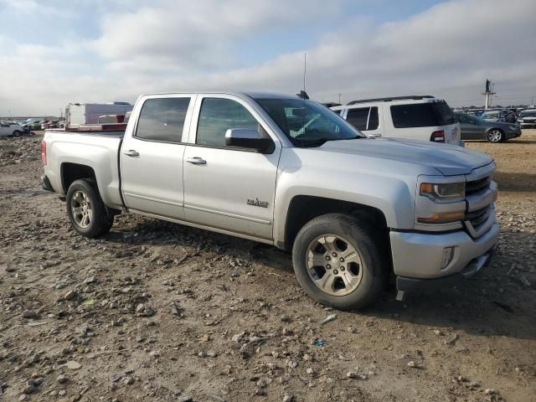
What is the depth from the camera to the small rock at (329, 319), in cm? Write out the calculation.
Edge pixels: (320, 323), (336, 315)
True span across the view: about 14.8 cm
Apparent span = sqrt((336 - 320)^2 + (323 - 315)^2) = 18 px
Focal length: about 440 px
Depth = focal length * true span / apparent span = 440 * 14.8 / 18 = 361.8 cm
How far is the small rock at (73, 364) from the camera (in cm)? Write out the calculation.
Edge pixels: (65, 363), (81, 366)
True span across the view: about 11.1 cm
Apparent span = sqrt((81 - 65)^2 + (366 - 363)^2) = 16 px
Depth = focal length * true span / apparent span = 440 * 11.1 / 16 = 305.2 cm
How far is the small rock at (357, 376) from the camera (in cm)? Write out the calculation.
Edge pixels: (346, 374), (366, 377)
True span across the view: about 13.2 cm
Apparent span = sqrt((366 - 346)^2 + (377 - 374)^2) = 20 px
Depth = focal length * true span / apparent span = 440 * 13.2 / 20 = 290.4 cm
